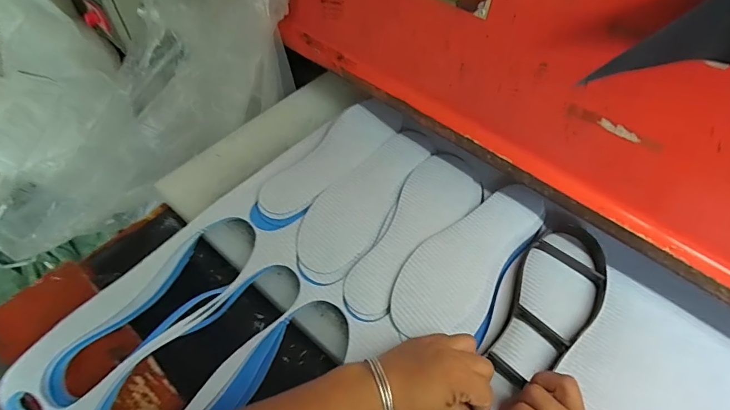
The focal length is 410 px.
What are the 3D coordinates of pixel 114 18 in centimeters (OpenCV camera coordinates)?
(-61.0, -45.4, 99.6)

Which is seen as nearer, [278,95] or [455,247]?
[455,247]

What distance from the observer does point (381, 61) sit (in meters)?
0.558

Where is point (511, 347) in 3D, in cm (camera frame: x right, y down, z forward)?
(15.9, 15.5, 44.5)

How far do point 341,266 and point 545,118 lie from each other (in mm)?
290

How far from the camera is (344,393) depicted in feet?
1.134

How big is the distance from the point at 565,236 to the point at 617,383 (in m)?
0.175

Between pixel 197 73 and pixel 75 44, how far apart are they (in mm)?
580

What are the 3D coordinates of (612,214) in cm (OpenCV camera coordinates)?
(27.8, 1.0, 46.1)

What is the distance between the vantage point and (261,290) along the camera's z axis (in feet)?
1.674

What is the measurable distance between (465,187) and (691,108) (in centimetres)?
26.0

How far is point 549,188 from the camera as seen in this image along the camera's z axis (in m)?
0.489

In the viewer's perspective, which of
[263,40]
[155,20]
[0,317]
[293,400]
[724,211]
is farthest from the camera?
[155,20]

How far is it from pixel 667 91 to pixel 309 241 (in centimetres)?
39.7

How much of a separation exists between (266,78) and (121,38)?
2.137ft

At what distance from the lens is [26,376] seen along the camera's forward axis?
0.434 metres

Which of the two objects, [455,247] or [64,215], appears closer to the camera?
[455,247]

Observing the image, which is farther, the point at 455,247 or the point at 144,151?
the point at 144,151

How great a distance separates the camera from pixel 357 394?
1.139ft

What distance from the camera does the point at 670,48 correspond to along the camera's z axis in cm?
30.9

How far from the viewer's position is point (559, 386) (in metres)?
0.366

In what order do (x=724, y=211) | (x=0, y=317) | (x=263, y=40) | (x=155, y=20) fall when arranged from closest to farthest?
(x=724, y=211) → (x=0, y=317) → (x=263, y=40) → (x=155, y=20)

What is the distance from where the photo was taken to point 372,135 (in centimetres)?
60.7
